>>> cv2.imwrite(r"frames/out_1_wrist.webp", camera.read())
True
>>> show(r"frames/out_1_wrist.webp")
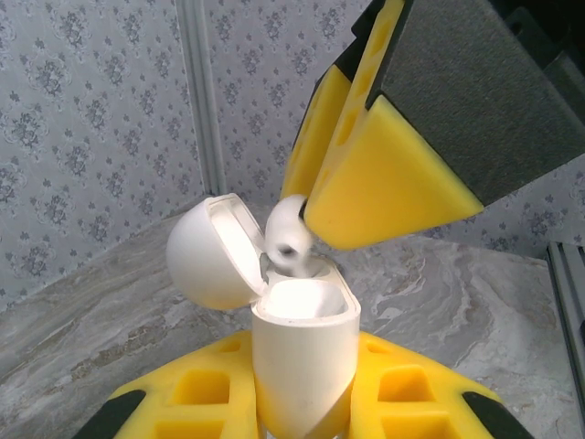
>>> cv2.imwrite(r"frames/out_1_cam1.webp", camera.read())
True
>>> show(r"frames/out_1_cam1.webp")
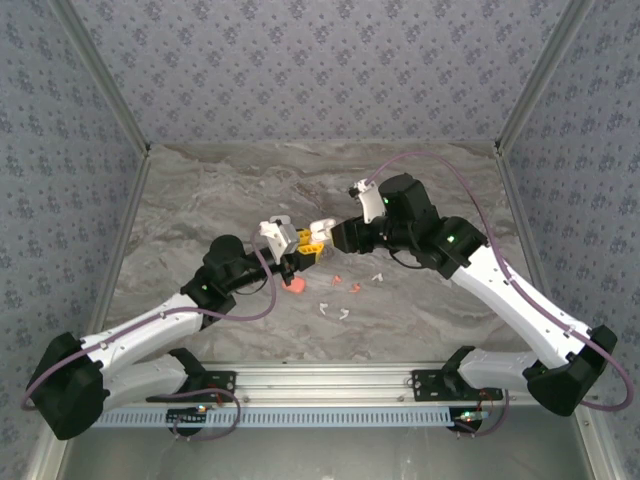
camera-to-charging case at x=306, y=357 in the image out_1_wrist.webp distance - 6.1 cm
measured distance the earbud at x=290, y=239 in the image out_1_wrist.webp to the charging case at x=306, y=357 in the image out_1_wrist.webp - 3.8 cm
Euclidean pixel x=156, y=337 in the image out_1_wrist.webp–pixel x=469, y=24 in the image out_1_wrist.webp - 48.2 cm
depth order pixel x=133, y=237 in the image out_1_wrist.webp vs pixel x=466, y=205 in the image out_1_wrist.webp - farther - pixel x=133, y=237 in the image out_1_wrist.webp
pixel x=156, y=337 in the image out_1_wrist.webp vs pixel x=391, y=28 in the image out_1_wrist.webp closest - pixel x=391, y=28 in the image out_1_wrist.webp
